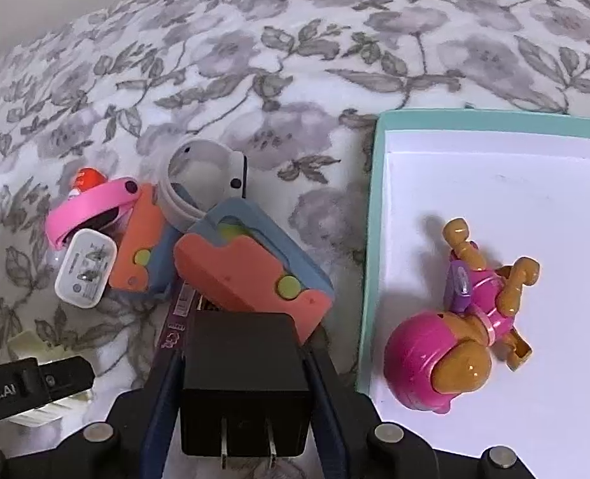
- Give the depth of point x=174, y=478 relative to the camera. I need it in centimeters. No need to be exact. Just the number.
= 16
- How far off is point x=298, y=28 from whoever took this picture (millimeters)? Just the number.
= 302
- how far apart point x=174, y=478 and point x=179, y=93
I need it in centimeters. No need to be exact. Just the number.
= 27
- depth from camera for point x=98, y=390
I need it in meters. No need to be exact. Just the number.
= 0.19
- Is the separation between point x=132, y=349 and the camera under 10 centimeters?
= no
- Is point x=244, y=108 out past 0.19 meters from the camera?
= yes
